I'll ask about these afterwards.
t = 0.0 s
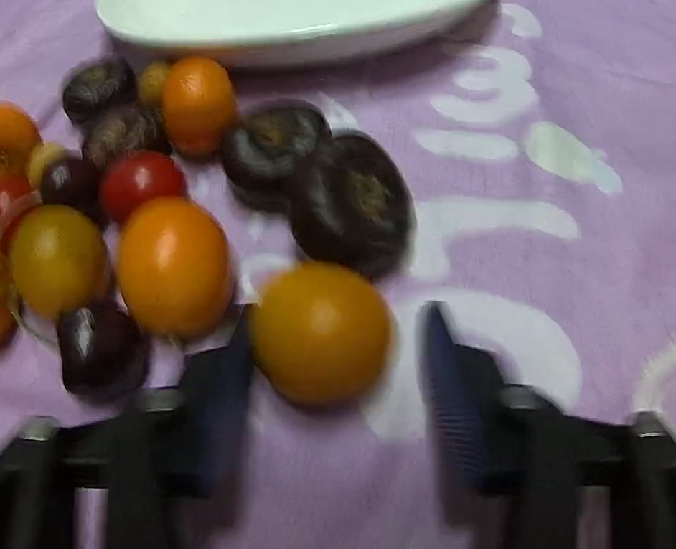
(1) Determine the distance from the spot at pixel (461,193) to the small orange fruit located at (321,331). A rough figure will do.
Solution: 8 centimeters
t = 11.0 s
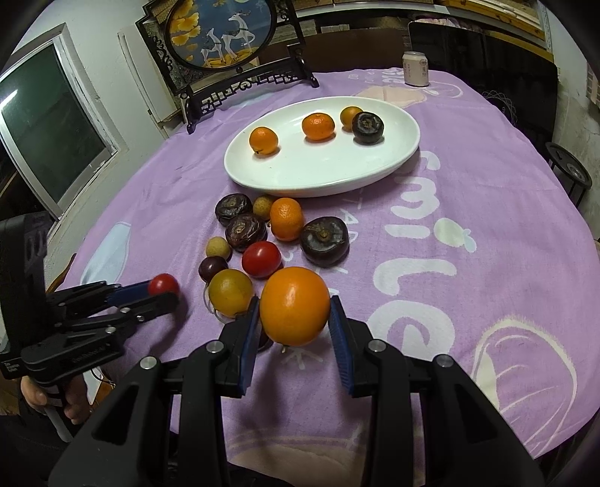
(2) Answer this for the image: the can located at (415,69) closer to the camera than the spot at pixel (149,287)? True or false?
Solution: False
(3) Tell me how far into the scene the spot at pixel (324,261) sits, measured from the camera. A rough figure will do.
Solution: 18 centimeters
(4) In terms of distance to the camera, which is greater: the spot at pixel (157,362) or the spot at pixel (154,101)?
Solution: The spot at pixel (154,101)
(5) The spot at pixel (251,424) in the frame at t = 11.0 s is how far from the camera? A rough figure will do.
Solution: 12 centimeters
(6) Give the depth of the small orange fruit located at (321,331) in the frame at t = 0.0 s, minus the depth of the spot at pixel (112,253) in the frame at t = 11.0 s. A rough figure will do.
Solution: -18 centimeters
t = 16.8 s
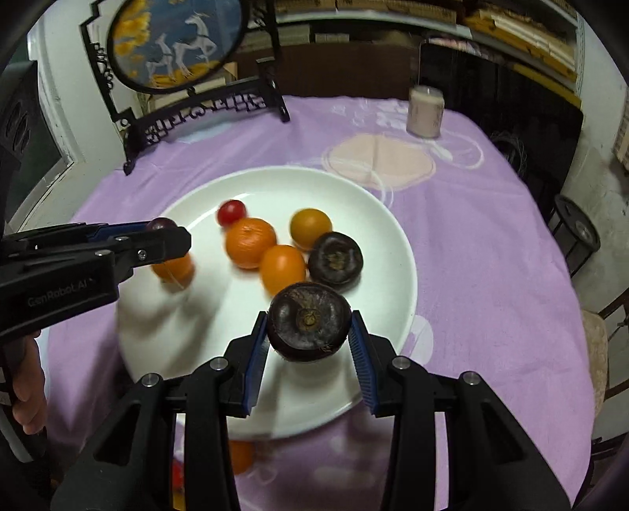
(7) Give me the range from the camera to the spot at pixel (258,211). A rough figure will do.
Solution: 25 centimeters
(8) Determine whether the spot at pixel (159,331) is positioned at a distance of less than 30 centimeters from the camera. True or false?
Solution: True
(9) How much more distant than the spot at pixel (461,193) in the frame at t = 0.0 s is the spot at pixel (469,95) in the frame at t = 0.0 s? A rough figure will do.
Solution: 3 centimeters
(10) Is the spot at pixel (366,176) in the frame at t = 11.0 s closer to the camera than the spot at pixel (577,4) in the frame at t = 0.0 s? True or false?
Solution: True
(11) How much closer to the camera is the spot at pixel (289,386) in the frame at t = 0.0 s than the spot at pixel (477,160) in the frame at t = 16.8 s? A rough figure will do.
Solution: 20 centimeters
